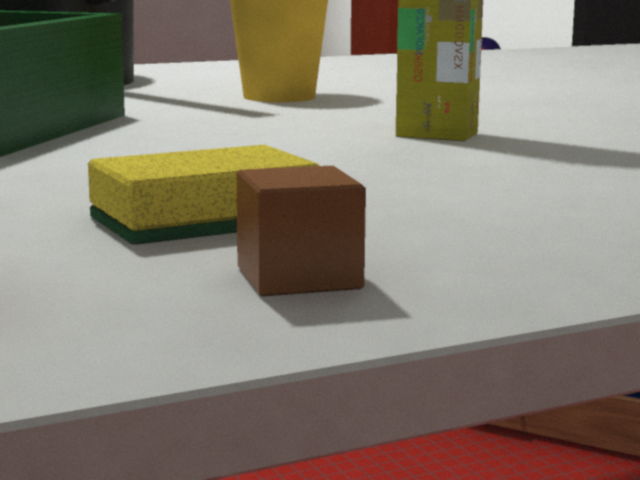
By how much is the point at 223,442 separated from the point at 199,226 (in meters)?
0.179

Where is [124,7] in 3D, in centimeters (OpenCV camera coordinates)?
(-17.4, -20.7, 102.4)

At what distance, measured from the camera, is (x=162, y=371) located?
350 mm

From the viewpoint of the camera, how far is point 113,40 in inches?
32.80

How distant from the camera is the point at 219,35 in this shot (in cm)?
527.9

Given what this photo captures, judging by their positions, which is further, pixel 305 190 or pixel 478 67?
pixel 478 67

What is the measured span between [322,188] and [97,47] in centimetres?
43.6

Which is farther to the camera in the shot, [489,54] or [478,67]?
[489,54]

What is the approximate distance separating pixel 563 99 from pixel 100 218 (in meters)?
0.543

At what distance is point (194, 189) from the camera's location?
1.647 feet

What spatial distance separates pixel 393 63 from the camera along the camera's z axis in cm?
124.3

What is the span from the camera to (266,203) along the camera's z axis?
1.362ft

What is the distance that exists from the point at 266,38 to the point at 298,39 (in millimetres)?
26

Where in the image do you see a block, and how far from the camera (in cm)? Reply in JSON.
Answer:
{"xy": [300, 230], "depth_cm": 42.1}

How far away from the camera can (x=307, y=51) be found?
36.63 inches

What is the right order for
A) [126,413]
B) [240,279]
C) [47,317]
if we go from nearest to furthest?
1. [126,413]
2. [47,317]
3. [240,279]

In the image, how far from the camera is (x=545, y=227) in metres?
0.531

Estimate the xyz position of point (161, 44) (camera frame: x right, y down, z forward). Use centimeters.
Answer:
(-67.5, -83.2, 490.6)
